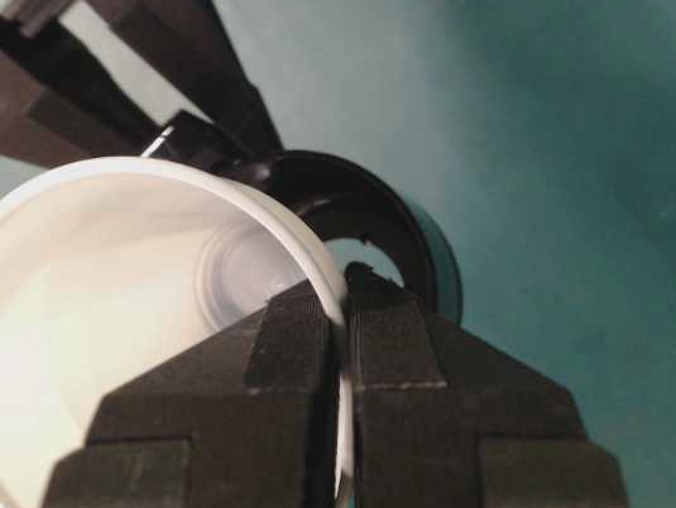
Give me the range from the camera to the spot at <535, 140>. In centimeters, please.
35.4 cm

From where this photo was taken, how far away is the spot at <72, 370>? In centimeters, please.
17.0 cm

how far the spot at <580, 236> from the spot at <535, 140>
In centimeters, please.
4.6 cm

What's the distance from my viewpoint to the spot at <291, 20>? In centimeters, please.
40.4 cm

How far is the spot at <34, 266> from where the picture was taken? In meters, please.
0.157 m

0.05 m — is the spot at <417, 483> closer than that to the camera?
no

